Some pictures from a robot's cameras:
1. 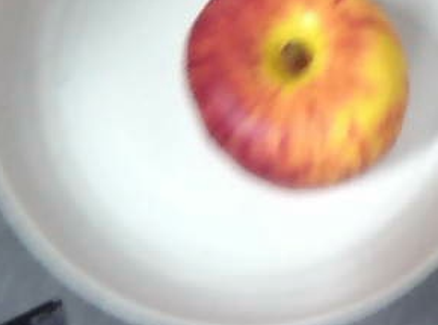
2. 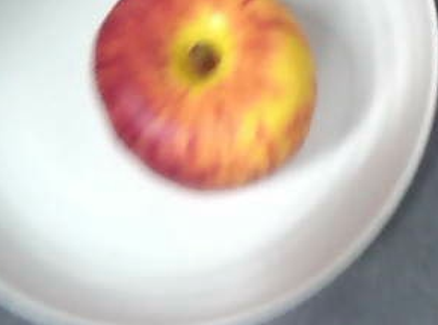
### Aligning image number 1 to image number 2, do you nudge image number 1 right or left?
left

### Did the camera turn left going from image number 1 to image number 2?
no

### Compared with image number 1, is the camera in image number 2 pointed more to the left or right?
right

